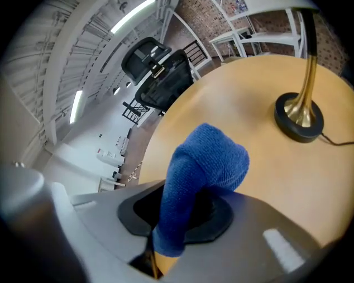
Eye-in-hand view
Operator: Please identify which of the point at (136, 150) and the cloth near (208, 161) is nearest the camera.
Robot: cloth near (208, 161)
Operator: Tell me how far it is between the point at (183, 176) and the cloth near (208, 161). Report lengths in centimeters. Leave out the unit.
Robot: 2.6
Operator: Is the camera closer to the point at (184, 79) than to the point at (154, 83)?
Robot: no
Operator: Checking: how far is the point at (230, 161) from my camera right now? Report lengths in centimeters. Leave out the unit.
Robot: 7.4
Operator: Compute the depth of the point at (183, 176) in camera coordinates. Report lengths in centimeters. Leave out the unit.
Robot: 7.3
